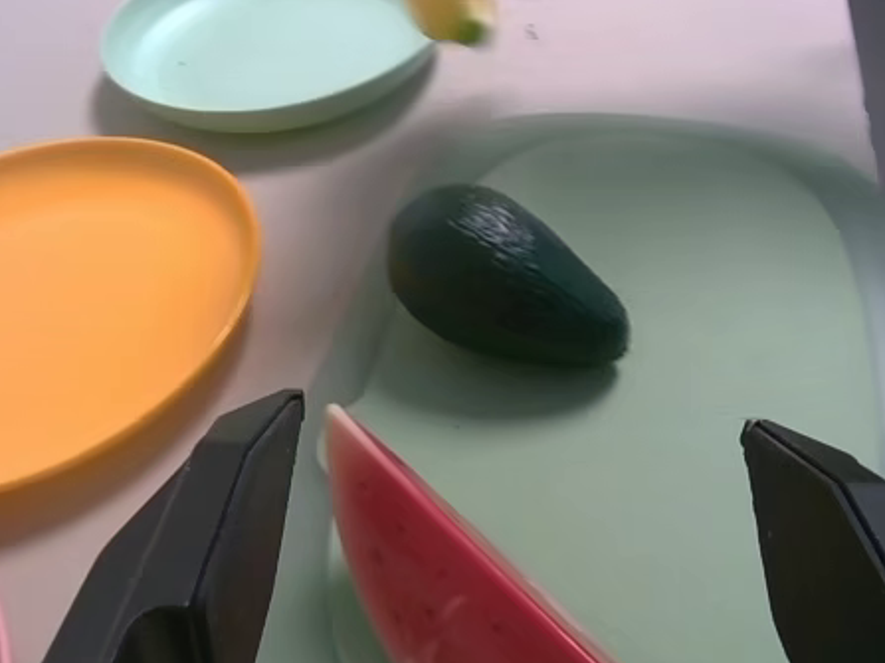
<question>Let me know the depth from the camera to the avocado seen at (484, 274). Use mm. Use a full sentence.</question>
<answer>Looking through the camera, the avocado seen at (484, 274) is about 276 mm away.</answer>
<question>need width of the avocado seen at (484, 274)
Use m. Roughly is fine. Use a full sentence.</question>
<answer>Side to side, the width of the avocado seen at (484, 274) is about 0.05 m.</answer>
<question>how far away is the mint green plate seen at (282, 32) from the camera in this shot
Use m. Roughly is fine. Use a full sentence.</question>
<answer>The camera sees the mint green plate seen at (282, 32) at a depth of 0.47 m.</answer>
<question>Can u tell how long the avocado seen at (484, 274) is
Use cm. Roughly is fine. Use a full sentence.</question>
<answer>The longest side of the avocado seen at (484, 274) is approximately 9 cm.</answer>
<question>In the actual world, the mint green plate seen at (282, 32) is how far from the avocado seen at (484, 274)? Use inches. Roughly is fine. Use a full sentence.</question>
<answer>Measured in 3D, the distance from the mint green plate seen at (282, 32) to the avocado seen at (484, 274) is 11 in.</answer>
